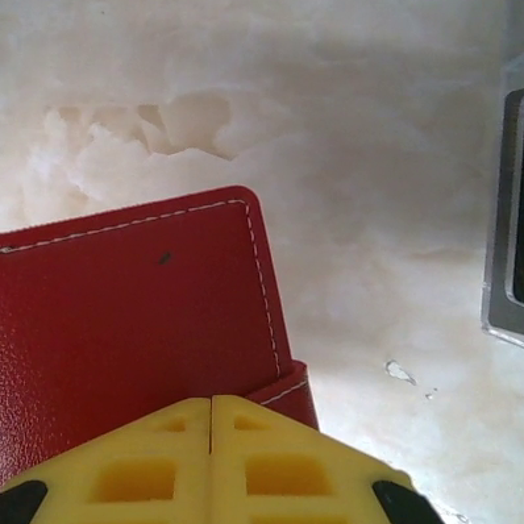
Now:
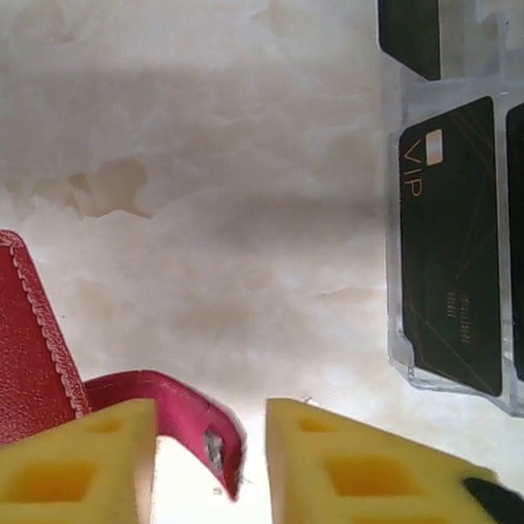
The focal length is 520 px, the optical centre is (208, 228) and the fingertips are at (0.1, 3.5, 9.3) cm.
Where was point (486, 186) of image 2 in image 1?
out of view
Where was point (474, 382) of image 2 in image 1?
out of view
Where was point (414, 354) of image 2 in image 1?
out of view
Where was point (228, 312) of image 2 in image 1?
[311, 266]
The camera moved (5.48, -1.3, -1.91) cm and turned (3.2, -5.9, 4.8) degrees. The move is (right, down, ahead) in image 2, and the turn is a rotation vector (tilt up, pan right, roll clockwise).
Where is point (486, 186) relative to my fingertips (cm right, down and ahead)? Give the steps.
Same point in image 1: out of view, so can't triangulate
Depth ≈ 14.9 cm
Right of the camera = (x - centre x) * depth / focal length = (486 - 208) * 14.9 / 520 = 8.0 cm
Down from the camera = (y - centre y) * depth / focal length = (186 - 228) * 14.9 / 520 = -1.2 cm
Offset = (right, down, depth) - fingertips = (8.0, -1.2, 14.9) - (0.1, 3.5, 9.3) = (7.9, -4.7, 5.6) cm
Between the fingers? no
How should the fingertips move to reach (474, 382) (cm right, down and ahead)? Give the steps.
Same point in image 1: out of view, so can't triangulate
Depth ≈ 15.1 cm
Right of the camera = (x - centre x) * depth / focal length = (474 - 208) * 15.1 / 520 = 7.7 cm
Down from the camera = (y - centre y) * depth / focal length = (382 - 228) * 15.1 / 520 = 4.5 cm
Offset = (right, down, depth) - fingertips = (7.7, 4.5, 15.1) - (0.1, 3.5, 9.3) = (7.6, 1.0, 5.8) cm
Between the fingers? no
